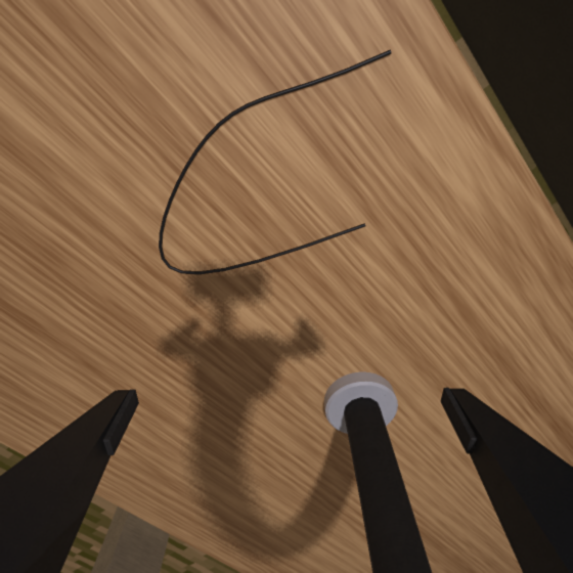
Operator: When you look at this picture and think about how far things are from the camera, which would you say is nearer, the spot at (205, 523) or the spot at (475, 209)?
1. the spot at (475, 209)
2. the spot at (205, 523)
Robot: 1.
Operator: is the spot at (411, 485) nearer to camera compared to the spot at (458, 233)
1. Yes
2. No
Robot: 2.
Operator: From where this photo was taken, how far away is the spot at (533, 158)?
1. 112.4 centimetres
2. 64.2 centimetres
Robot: 1.
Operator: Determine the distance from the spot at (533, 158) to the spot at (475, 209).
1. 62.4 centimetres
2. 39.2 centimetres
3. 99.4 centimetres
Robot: 3.
